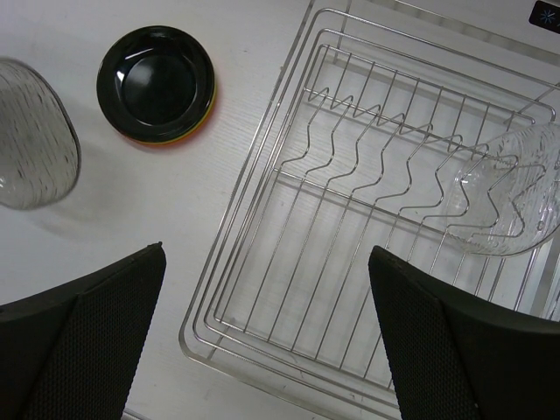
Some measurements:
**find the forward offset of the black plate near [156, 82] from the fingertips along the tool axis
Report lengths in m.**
About 0.328 metres, forward only.

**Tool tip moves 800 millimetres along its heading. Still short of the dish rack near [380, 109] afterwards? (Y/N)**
N

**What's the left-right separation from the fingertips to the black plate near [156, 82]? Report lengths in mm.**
Roughly 156 millimetres to the left.

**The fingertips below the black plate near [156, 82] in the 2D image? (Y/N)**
Y.

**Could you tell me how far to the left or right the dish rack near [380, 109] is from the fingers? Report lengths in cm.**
Just about 13.3 centimetres to the right.

